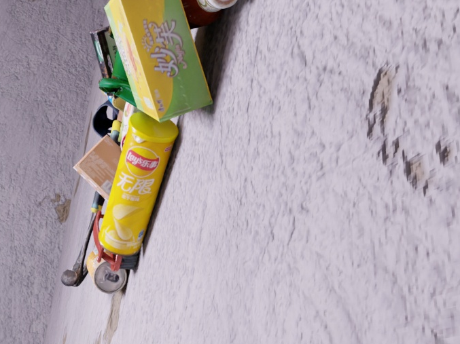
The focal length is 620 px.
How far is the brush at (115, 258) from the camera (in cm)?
101.3
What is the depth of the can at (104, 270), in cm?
107.9
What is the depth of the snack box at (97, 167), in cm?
111.0
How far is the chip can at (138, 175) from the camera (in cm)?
90.6
